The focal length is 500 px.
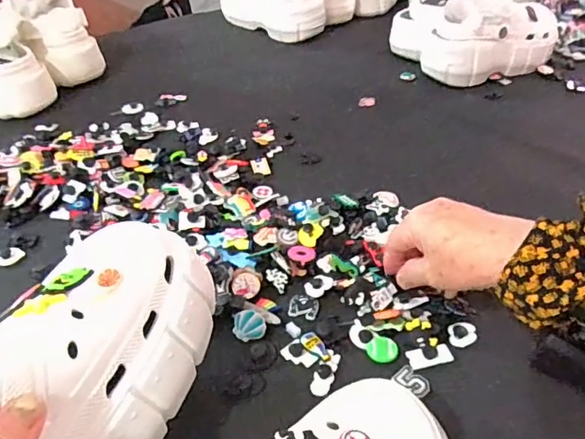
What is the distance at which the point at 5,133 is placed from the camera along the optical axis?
2.163 feet

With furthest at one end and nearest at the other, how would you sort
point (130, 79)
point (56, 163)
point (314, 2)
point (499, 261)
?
1. point (314, 2)
2. point (130, 79)
3. point (56, 163)
4. point (499, 261)

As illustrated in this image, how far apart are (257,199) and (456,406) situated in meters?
0.29

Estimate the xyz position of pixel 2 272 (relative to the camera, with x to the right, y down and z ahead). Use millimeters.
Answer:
(-273, 50, 473)

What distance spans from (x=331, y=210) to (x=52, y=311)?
316mm

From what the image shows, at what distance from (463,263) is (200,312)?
17.9 centimetres

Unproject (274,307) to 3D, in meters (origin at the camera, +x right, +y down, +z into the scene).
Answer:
(-0.015, 0.075, 0.431)

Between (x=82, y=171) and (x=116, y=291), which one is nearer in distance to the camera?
(x=116, y=291)

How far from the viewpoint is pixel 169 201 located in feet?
1.74

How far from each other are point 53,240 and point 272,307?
0.24 meters

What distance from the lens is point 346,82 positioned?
78.6 centimetres

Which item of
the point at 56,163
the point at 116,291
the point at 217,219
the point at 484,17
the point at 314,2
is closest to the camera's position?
the point at 116,291

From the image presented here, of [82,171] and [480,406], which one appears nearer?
[480,406]

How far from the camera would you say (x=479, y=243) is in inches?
13.07

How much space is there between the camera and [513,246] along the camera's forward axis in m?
0.32

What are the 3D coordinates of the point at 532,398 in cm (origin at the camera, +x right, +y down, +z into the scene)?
(17.4, 13.0, 36.5)

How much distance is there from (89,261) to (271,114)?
450 millimetres

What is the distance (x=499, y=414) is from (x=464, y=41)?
0.56 m

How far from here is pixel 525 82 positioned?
797 mm

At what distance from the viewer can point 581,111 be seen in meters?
0.73

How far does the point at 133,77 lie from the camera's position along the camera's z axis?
796 mm

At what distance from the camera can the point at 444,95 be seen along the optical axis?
76.0 centimetres
